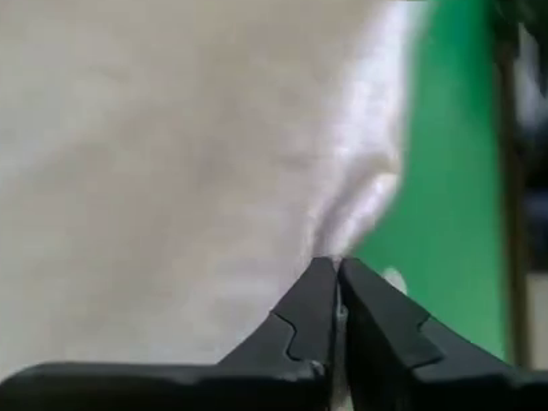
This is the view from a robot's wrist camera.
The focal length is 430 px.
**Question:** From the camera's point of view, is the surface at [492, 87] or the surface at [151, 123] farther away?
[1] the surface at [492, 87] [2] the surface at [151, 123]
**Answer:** [1] the surface at [492, 87]

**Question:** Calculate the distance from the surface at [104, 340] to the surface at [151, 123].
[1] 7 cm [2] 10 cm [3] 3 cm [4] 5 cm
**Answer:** [2] 10 cm

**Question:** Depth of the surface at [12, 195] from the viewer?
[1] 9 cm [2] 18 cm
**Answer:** [2] 18 cm

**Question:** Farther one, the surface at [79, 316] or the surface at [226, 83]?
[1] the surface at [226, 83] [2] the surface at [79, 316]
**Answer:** [1] the surface at [226, 83]

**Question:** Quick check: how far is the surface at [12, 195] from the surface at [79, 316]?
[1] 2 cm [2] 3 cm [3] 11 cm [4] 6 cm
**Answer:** [4] 6 cm

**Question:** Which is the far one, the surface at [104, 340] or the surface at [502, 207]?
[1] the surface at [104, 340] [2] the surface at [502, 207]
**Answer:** [2] the surface at [502, 207]

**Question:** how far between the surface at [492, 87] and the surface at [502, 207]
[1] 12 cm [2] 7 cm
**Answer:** [2] 7 cm

